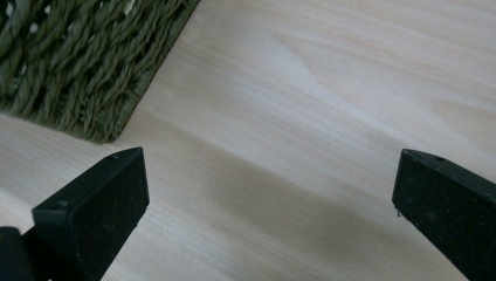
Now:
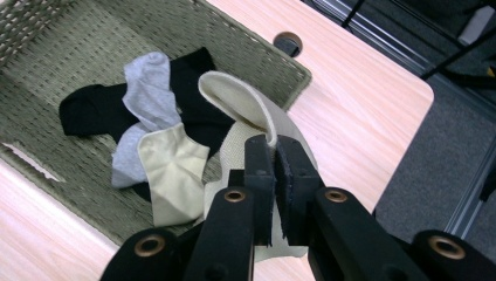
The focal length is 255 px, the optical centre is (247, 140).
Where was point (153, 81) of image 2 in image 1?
out of view
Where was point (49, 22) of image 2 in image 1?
out of view
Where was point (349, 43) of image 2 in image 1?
out of view
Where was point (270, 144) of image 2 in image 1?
out of view
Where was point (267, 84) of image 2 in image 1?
out of view
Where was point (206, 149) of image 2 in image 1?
out of view
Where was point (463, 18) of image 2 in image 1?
out of view
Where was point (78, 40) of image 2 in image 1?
out of view
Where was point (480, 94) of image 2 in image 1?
out of view
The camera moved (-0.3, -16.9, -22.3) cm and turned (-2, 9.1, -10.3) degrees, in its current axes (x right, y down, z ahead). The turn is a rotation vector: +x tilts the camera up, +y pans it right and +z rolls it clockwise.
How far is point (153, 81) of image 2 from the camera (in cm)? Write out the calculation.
Match in image 1: out of view, so can't triangulate
Depth ≈ 37.0 cm
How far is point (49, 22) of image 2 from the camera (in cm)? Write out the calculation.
Match in image 1: out of view, so can't triangulate
Depth ≈ 39.2 cm
